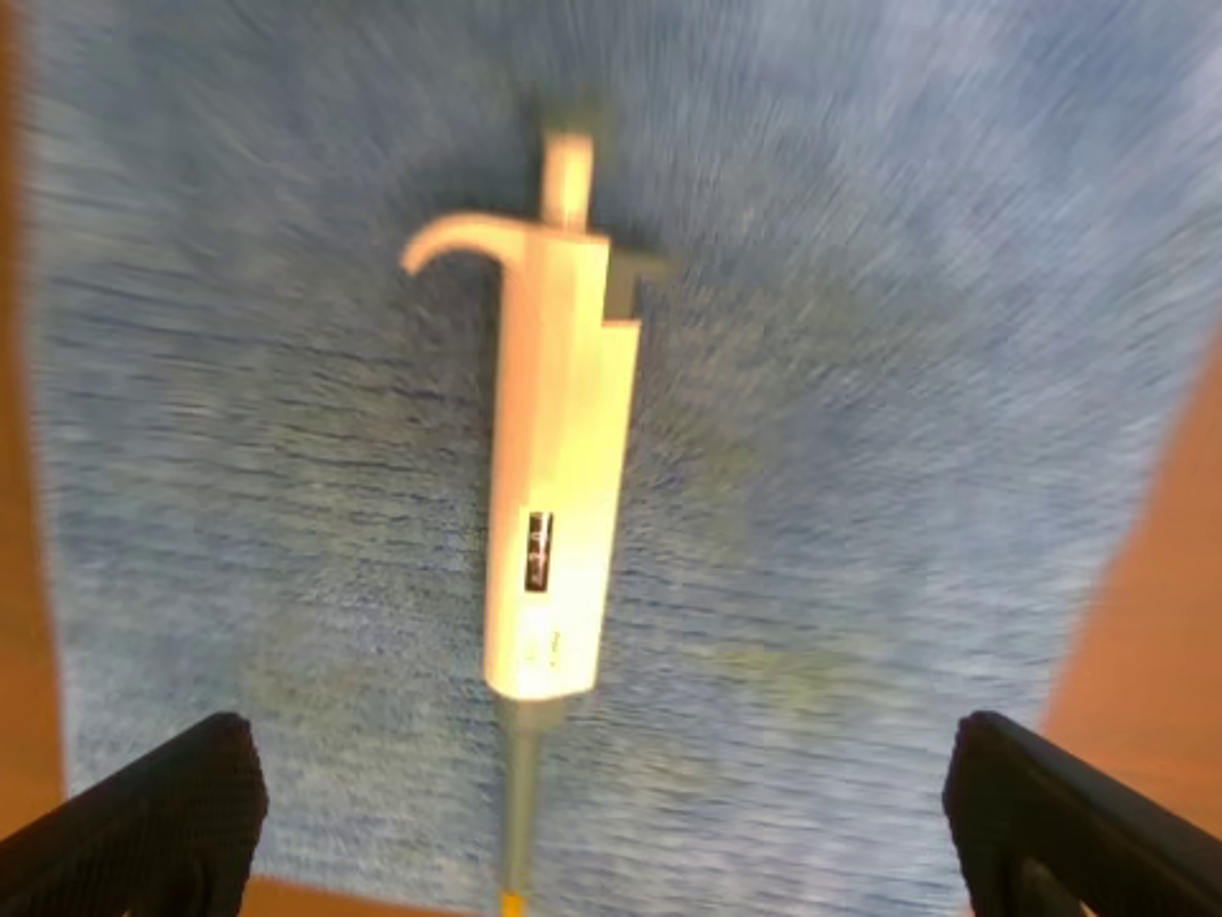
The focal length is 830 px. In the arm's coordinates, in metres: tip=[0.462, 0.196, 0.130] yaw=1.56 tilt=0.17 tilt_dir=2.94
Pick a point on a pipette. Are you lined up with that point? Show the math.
Pipette: pixel (558, 472)
Spot straight below the gripper: (600, 466)
Gap right in the image ≈ -0.010 m
Gap up in the image ≈ 0.000 m
Image right, in the arm's axes = (cos(yaw), sin(yaw)) = (cos(1.56), sin(1.56)) = (0.011, 1.000)
Image up, in the arm's axes = (-sin(yaw), cos(yaw)) = (-1.000, 0.011)
Move = gap right · image right + gap up · image up = -0.010 · (0.011, 1.000) + 0.000 · (-1.000, 0.011) = (0.000, -0.010) m
New position = tip + move = (0.462, 0.196) + (0.000, -0.010) = (0.462, 0.186) m
Length of the move = √(0.000² + (-0.010)²) = 0.010 m
Lined up (within 0.02 m)? 0.010 < 0.02, so yes
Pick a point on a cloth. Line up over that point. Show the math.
Cloth: pixel (935, 383)
Spot straight below the gripper: (600, 466)
Gap right in the image ≈ 0.089 m
Gap up in the image ≈ 0.018 m
Image right, in the arm's axes = (cos(yaw), sin(yaw)) = (cos(1.56), sin(1.56)) = (0.011, 1.000)
Image up, in the arm's axes = (-sin(yaw), cos(yaw)) = (-1.000, 0.011)
Move = gap right · image right + gap up · image up = 0.089 · (0.011, 1.000) + 0.018 · (-1.000, 0.011) = (-0.017, 0.089) m
New position = tip + move = (0.462, 0.196) + (-0.017, 0.089) = (0.445, 0.285) m
Length of the move = √((-0.017)² + 0.089²) = 0.091 m
Lined up to begin with (within 0.02 m)? 0.091 ≥ 0.02, so no
